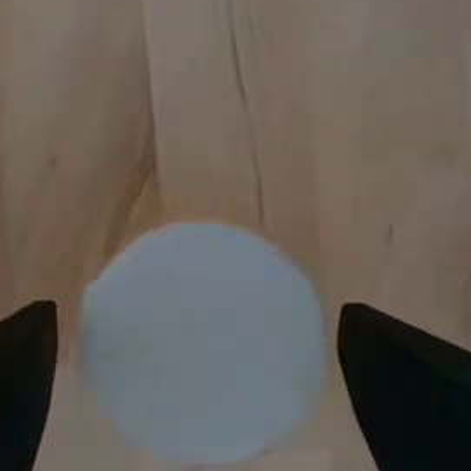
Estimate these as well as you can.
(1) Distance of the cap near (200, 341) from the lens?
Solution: It's roughly 10.5 cm from the lens.
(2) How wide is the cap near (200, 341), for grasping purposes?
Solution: The cap near (200, 341): about 4.5 cm.
